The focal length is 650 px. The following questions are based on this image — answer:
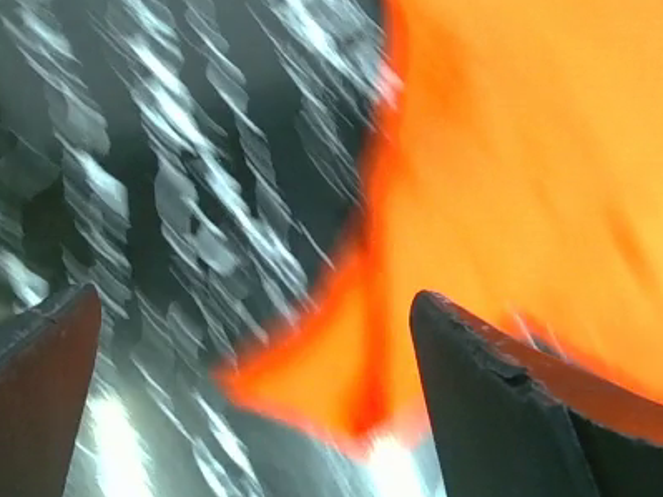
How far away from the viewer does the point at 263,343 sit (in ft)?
1.237

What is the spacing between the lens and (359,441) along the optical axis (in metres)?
0.380

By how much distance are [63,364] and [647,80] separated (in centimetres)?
41.6

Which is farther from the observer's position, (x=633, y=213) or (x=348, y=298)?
(x=633, y=213)

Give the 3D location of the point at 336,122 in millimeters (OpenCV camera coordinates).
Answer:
(2, -78, 398)

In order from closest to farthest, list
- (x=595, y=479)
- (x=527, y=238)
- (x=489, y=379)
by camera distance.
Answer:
1. (x=595, y=479)
2. (x=489, y=379)
3. (x=527, y=238)

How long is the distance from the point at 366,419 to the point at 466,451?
26.9 cm

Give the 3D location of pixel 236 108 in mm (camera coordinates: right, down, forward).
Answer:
(-58, -85, 389)

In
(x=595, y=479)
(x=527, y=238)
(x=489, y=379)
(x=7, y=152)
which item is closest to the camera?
(x=595, y=479)

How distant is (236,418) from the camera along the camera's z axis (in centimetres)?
37.0

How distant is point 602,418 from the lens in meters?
0.084

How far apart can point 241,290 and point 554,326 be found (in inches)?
7.30

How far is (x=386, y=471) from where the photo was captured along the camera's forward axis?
381 mm

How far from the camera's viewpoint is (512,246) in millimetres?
401

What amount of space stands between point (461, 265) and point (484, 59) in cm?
13.2

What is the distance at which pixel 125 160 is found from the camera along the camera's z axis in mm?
376

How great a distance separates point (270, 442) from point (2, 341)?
285 millimetres

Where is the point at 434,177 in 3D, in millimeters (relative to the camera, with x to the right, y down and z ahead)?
(62, -44, 401)

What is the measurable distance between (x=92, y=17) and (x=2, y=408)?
0.349 meters

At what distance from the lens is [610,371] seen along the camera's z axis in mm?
399

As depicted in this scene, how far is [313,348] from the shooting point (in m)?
0.380

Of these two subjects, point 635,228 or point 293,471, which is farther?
point 635,228

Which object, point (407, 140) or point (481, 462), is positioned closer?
point (481, 462)
